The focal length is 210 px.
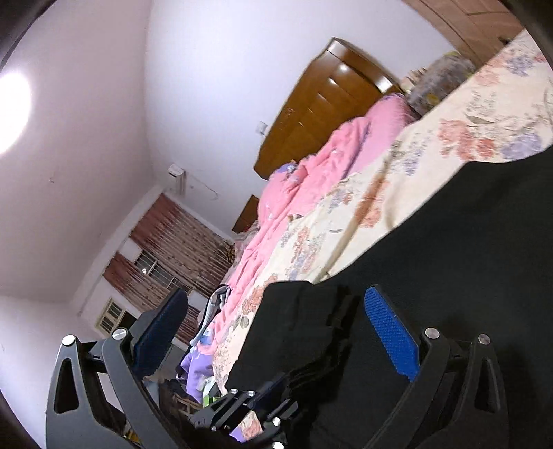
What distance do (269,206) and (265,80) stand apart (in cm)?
119.6

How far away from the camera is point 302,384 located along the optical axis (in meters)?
0.173

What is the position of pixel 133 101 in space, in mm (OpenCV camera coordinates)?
(-2096, -1858, 2154)

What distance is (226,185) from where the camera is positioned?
10.522 feet

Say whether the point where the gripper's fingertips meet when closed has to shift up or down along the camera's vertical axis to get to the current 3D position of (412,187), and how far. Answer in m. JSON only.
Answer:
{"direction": "up", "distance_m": 0.095}

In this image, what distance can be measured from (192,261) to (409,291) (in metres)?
4.372

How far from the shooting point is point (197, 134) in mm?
2573

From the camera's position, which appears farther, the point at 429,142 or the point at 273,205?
the point at 273,205

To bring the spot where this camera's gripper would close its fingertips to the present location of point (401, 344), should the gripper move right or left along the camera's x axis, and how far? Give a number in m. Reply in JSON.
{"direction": "right", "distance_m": 0.049}

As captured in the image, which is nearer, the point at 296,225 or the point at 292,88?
the point at 296,225

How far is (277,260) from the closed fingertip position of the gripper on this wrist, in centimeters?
56.1

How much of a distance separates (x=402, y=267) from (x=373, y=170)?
26.0 centimetres

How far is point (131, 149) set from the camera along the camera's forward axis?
2.819 meters

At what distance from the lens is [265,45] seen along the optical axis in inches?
52.15

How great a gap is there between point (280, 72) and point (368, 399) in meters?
2.048

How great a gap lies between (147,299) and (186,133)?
3203 mm

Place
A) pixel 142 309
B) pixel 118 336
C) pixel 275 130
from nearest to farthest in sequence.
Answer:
pixel 118 336 < pixel 275 130 < pixel 142 309

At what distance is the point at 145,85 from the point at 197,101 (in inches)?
41.87

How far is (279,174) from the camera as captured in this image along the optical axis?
1.947 m

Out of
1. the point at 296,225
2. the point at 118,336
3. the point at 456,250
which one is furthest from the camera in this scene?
the point at 296,225

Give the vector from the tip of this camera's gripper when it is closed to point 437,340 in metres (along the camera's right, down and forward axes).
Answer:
(0.058, 0.004, -0.075)

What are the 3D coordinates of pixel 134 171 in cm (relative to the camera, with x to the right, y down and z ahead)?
(-269.5, -109.5, 324.9)

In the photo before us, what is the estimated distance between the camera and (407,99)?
0.990 meters

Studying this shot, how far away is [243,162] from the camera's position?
265.1 centimetres

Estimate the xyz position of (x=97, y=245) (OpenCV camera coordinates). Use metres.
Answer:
(-3.669, 0.328, 3.202)

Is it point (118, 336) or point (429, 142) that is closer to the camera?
point (118, 336)

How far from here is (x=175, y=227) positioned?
416.6 cm
